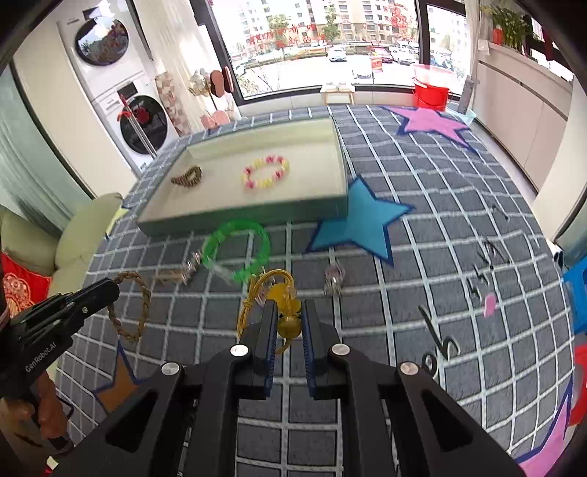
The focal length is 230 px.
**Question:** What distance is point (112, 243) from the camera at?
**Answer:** Around 32.5 cm

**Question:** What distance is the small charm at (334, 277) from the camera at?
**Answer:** Around 20.1 cm

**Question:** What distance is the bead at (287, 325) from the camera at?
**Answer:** Around 11.4 cm

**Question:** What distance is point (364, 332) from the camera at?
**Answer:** Around 17.0 cm

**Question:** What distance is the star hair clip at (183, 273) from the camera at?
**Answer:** Around 23.8 cm

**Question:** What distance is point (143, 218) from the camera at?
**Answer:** Around 28.9 cm

